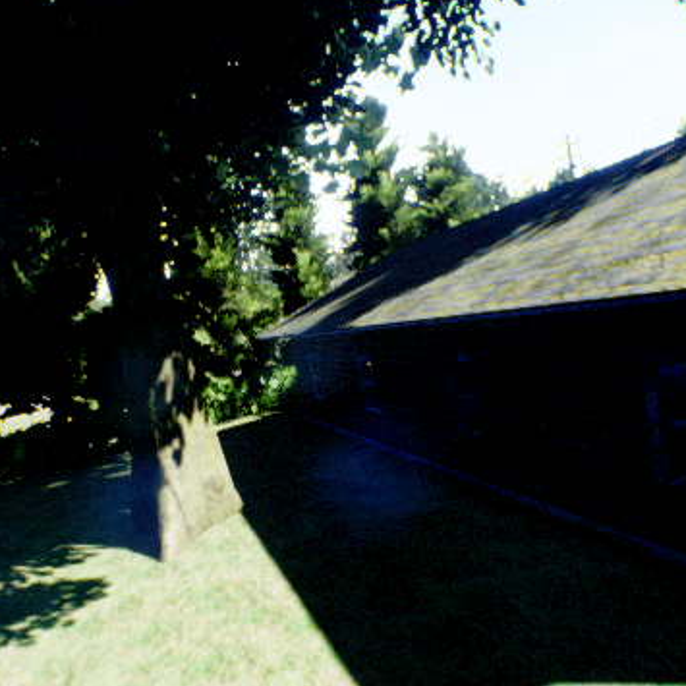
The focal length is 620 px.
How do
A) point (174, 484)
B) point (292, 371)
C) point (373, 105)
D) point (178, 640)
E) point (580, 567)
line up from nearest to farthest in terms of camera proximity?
point (178, 640), point (580, 567), point (174, 484), point (373, 105), point (292, 371)

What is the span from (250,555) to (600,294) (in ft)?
23.5

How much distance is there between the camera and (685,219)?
8.07m

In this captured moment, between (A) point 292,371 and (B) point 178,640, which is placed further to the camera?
(A) point 292,371

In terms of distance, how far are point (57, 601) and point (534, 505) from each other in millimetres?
8458

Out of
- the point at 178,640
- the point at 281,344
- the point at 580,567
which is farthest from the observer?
the point at 281,344

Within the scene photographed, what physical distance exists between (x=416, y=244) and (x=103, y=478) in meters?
13.9

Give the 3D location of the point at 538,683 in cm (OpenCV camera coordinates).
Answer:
(192, 342, 620)

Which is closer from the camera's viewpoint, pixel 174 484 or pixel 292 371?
pixel 174 484

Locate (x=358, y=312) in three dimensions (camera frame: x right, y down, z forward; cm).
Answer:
(25, -67, 1541)

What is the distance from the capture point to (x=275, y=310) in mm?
31317

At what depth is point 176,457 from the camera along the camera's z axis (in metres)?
12.3

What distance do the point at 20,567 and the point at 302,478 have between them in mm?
7077

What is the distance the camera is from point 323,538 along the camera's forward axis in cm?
1113

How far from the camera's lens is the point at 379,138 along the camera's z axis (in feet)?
114

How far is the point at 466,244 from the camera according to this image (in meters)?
16.2

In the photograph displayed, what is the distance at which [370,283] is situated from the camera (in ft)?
65.7

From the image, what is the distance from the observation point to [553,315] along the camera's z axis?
32.1 ft

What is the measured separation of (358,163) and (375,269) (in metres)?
4.63

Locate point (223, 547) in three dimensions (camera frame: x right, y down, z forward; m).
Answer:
(-2.34, 3.98, 11.38)

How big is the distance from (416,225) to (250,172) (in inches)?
751

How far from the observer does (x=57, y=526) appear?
14.8 meters
